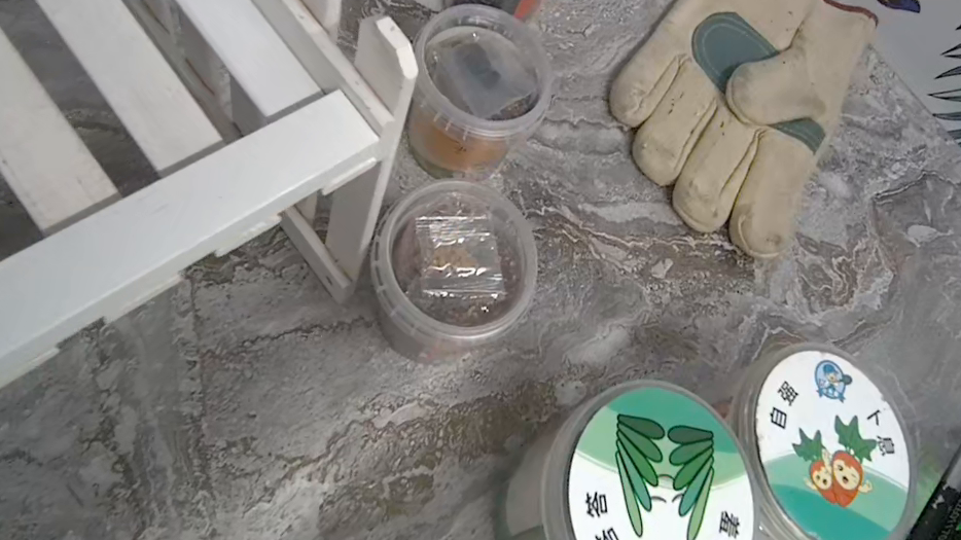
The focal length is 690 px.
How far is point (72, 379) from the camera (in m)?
0.28
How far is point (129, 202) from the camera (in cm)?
17.6
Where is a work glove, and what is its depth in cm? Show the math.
Location: (732, 108)
Endpoints: (657, 26), (820, 151)
Size in pixels = sqrt((820 - 657)**2 + (151 - 26)**2) = 205 px
Physical size ~ 13.2 cm
Depth = focal length * physical size / size in pixels = 690 * 13.2 / 205 = 44.4 cm
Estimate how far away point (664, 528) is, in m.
0.25
